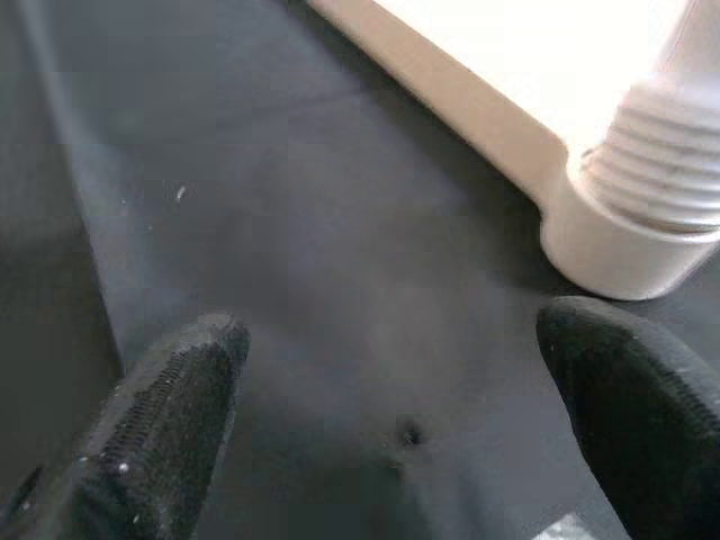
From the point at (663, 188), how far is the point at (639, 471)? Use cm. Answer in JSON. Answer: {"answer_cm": 8.4}
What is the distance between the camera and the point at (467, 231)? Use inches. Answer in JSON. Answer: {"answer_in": 7.3}
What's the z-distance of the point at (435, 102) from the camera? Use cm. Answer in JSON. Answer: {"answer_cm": 22.6}
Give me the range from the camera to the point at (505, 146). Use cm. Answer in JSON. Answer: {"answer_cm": 19.2}
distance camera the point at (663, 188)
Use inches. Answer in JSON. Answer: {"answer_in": 4.9}
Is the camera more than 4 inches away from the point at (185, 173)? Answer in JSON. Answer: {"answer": true}
